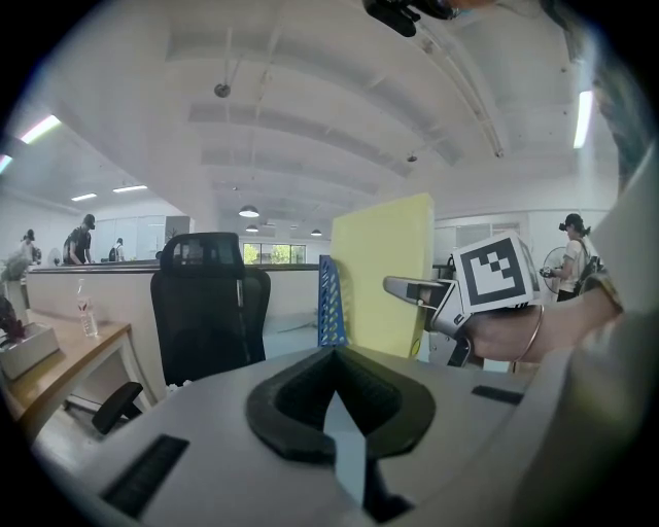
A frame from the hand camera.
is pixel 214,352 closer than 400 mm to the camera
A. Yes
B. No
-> B.
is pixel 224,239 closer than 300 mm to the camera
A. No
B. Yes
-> A.
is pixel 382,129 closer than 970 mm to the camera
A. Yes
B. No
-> B.
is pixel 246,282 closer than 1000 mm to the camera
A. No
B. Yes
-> B.
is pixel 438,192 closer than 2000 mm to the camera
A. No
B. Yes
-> A.
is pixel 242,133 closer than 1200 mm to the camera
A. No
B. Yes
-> A.
